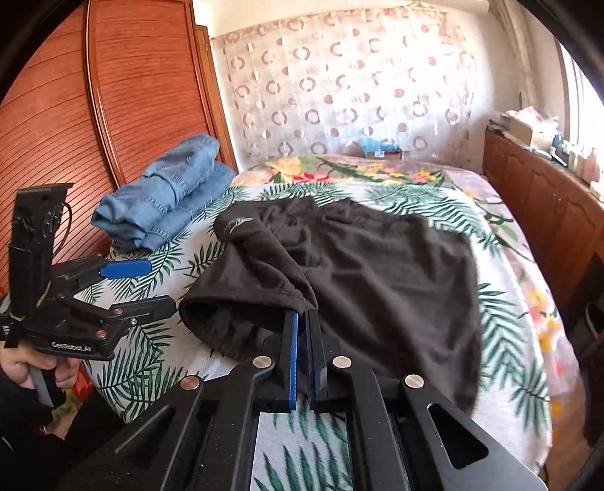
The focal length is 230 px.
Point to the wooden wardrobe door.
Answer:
[113,94]

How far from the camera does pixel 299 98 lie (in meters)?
1.718

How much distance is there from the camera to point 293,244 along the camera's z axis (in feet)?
0.890

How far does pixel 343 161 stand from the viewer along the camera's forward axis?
1321mm

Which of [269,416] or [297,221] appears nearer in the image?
[269,416]

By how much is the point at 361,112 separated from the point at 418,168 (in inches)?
35.16

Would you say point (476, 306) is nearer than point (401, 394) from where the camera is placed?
No

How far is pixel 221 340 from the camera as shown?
186 mm

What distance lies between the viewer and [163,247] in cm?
34.9

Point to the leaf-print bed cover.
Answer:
(502, 321)

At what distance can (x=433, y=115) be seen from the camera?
4.719ft

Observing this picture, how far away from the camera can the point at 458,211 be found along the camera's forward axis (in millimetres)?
309

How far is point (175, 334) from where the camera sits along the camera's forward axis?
0.210 m

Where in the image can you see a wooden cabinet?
(529,189)

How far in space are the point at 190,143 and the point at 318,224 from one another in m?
0.358

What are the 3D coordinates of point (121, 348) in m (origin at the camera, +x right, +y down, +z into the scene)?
(-0.203, 0.101, 0.196)

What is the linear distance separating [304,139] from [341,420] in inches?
86.75

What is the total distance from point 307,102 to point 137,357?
214.8 cm

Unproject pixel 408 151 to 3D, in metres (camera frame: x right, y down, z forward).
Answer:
(0.932, -0.935, 1.715)

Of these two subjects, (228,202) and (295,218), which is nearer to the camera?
(295,218)
